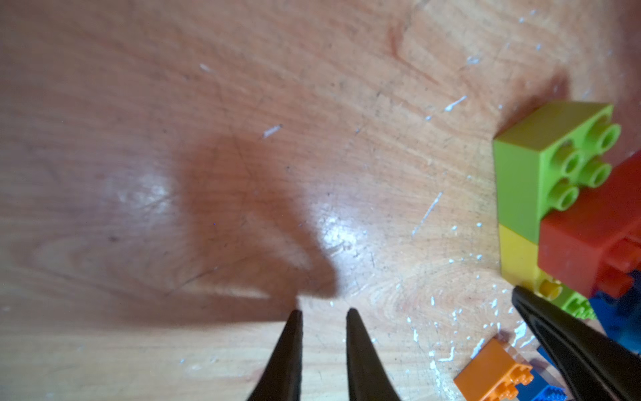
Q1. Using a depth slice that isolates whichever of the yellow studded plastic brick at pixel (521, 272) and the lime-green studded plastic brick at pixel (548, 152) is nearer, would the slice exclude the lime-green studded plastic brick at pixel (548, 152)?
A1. No.

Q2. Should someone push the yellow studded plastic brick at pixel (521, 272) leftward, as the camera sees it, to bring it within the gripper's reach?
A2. Yes.

